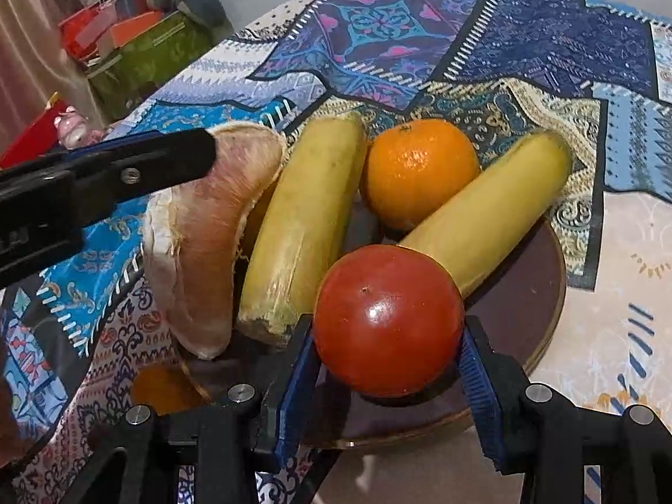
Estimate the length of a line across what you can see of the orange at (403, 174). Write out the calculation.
True size ≈ 6.0 cm
Edge pixels: (367, 204), (460, 130)
Size in the image = √((460 − 367)² + (204 − 130)²) = 119 px
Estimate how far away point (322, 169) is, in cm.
14.8
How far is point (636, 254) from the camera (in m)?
0.149
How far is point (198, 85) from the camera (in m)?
0.360
